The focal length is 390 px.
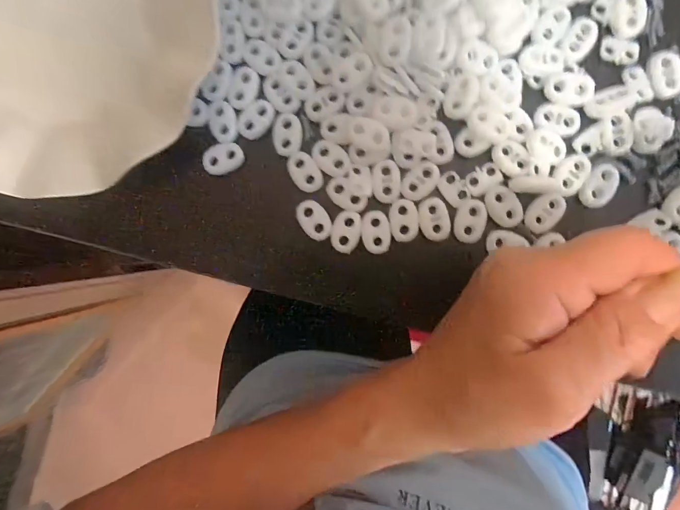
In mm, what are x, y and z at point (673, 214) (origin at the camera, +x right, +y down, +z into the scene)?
(167, -21, 206)

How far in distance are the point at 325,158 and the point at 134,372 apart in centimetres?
103.6

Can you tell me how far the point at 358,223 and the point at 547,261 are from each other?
9.2 cm

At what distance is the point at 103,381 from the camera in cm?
94.2

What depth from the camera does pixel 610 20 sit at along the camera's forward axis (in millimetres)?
208

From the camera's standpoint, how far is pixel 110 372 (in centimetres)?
95.5

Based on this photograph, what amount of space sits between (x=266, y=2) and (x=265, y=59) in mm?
28

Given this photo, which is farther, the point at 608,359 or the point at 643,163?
the point at 643,163

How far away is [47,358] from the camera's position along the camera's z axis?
0.742 m

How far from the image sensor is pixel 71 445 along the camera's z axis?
0.923 meters

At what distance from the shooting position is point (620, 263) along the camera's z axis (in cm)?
14.3

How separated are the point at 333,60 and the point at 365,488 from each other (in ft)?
0.813

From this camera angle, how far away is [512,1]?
20.3 cm

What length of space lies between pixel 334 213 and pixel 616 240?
12.2cm

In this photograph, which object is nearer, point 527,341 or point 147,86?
point 527,341

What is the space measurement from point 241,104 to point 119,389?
1.036 meters

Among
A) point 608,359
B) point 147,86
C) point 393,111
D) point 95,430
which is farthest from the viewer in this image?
point 95,430

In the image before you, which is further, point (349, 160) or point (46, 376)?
point (46, 376)

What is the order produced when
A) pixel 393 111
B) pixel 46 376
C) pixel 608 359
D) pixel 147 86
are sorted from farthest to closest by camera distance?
pixel 46 376 → pixel 147 86 → pixel 393 111 → pixel 608 359

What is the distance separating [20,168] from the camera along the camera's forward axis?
0.190m

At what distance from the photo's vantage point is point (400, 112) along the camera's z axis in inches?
7.88

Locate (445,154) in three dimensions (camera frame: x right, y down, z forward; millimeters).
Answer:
(55, -53, 208)

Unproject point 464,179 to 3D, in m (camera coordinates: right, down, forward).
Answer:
(0.065, -0.041, 0.211)
